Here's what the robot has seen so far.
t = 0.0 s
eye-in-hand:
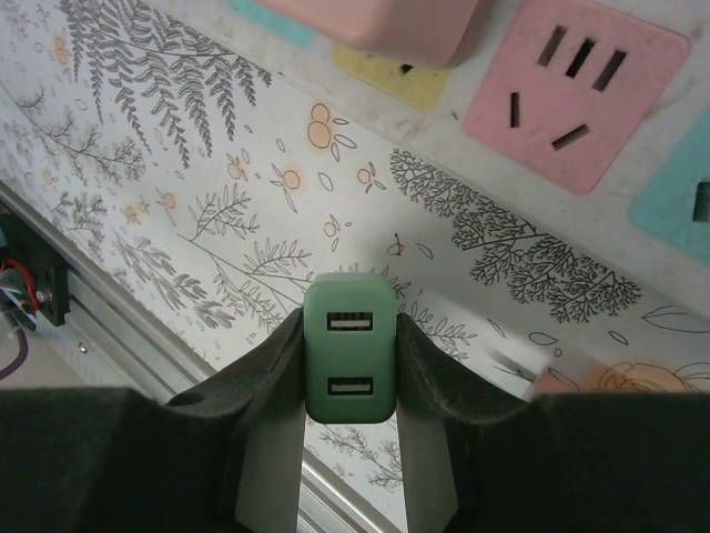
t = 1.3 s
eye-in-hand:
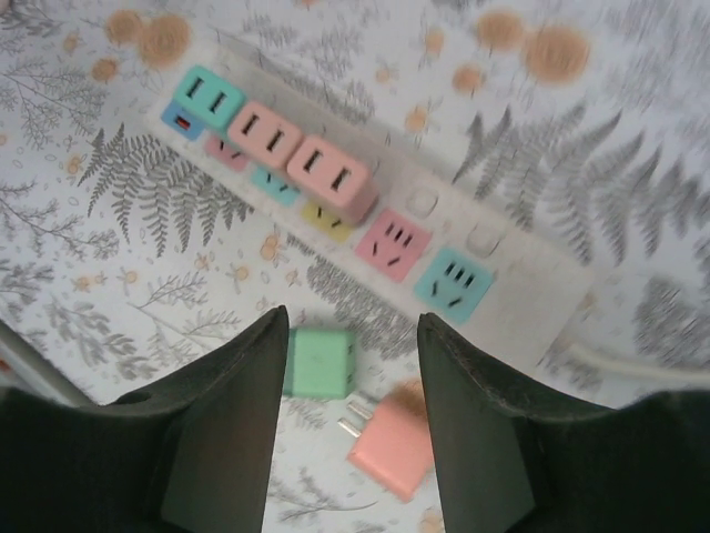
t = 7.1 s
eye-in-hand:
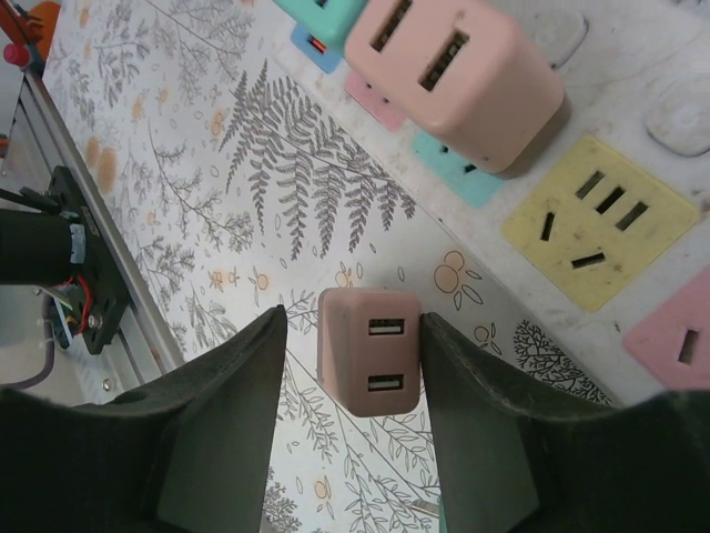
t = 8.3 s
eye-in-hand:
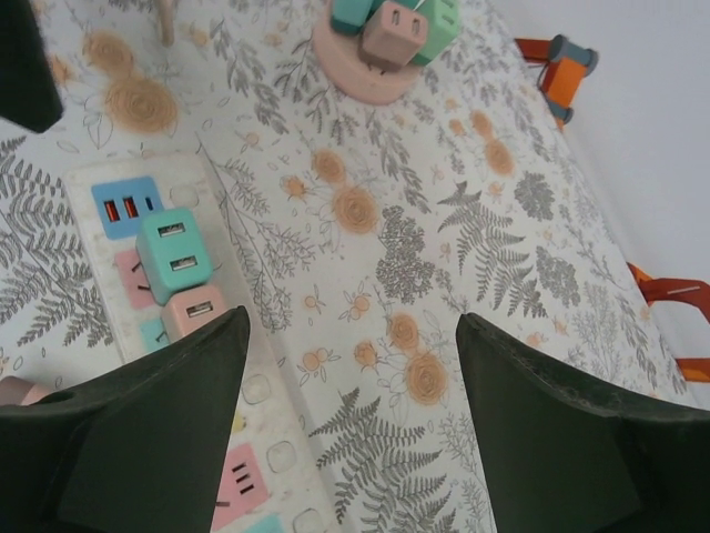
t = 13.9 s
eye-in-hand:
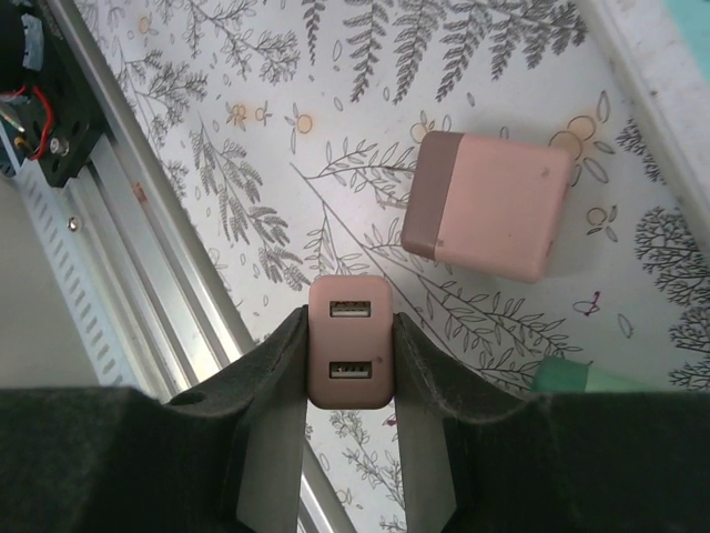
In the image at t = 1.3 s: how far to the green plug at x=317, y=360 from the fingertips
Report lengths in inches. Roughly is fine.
From the fingertips, the distance to the green plug at x=317, y=360 comes to 5 inches.
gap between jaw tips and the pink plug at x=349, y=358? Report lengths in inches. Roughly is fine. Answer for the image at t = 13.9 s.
The pink plug at x=349, y=358 sits 1 inch from the gripper's fingertips.
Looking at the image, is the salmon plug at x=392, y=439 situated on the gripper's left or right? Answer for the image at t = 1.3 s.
With respect to the fingers, the salmon plug at x=392, y=439 is located on the right.
